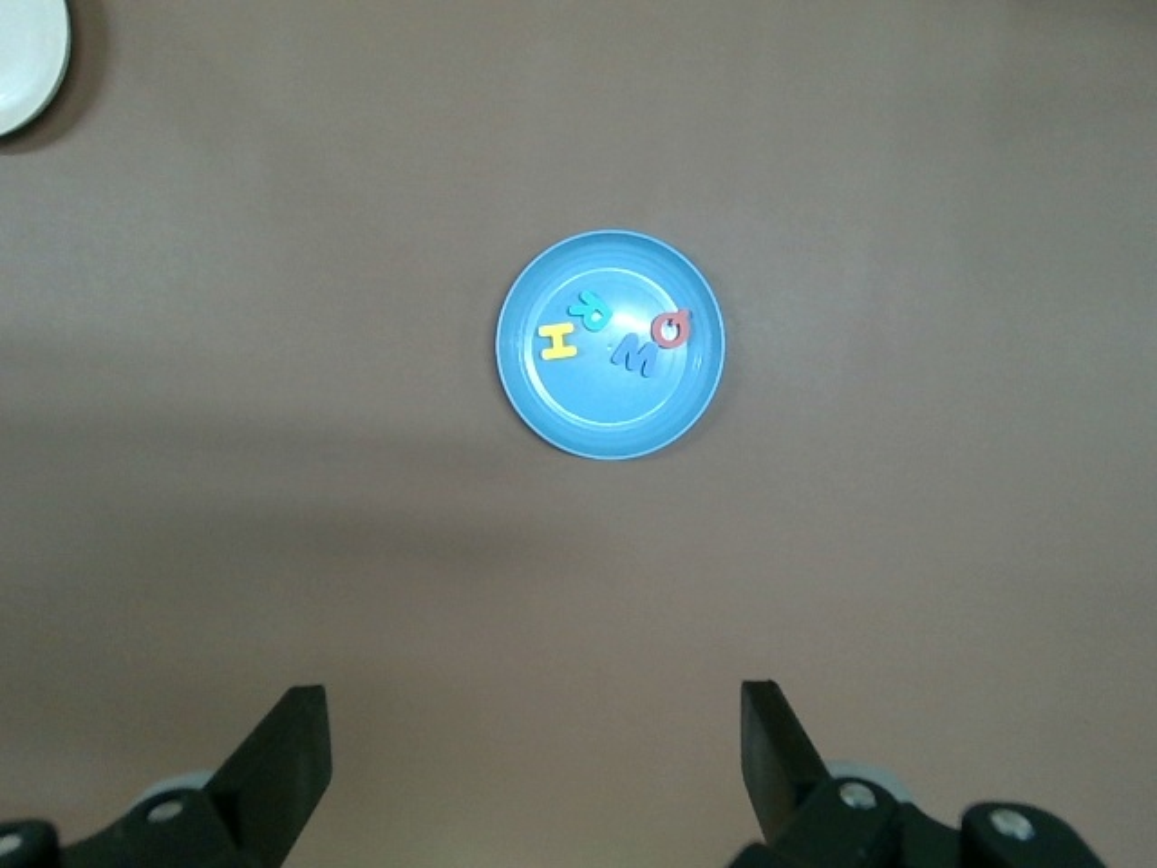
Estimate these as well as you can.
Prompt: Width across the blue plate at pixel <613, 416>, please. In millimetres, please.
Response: 201 mm

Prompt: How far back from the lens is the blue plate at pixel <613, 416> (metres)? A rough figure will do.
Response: 0.63 m

